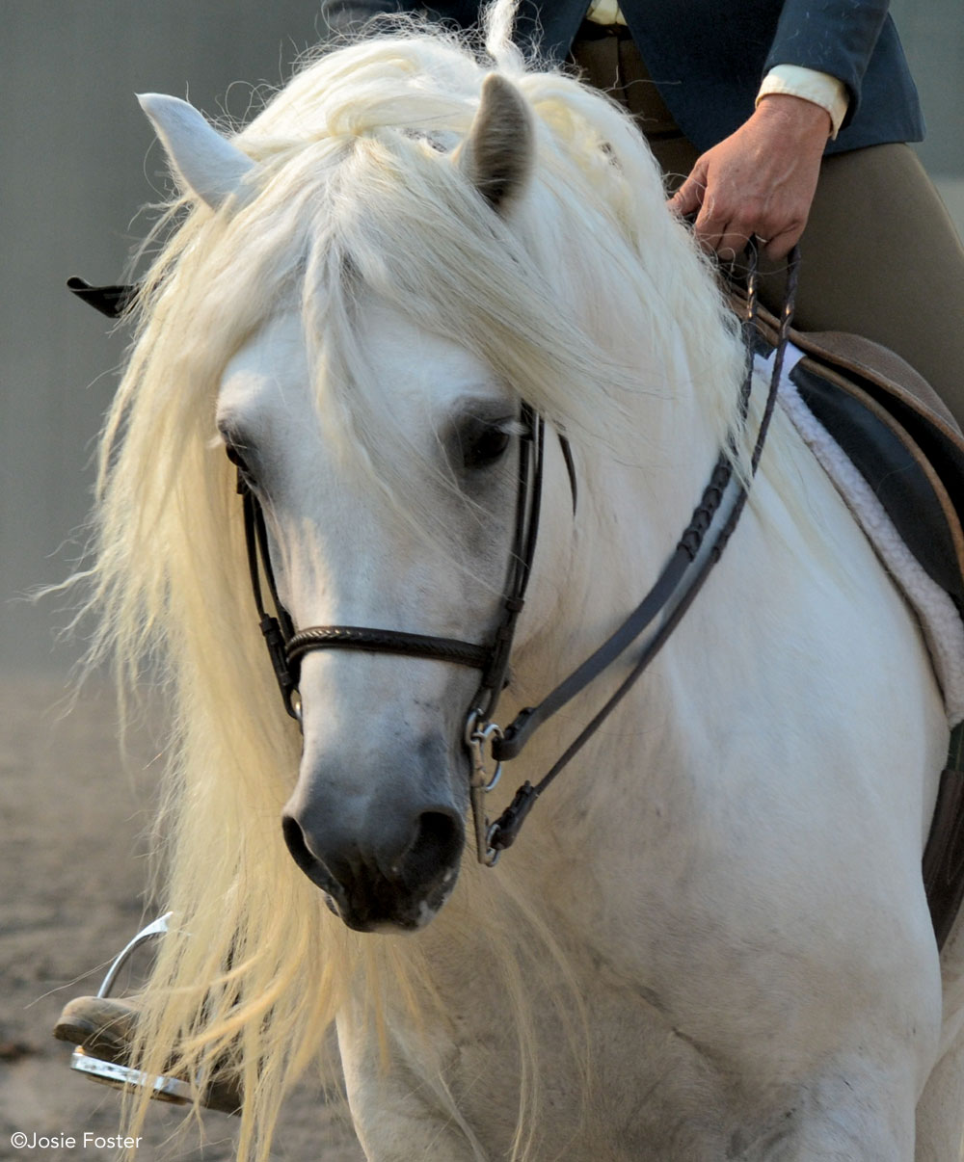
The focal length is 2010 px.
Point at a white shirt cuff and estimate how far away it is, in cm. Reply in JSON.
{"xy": [808, 90], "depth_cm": 170.9}
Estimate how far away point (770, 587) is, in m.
1.625
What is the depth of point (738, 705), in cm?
157.8
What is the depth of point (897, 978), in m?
1.584
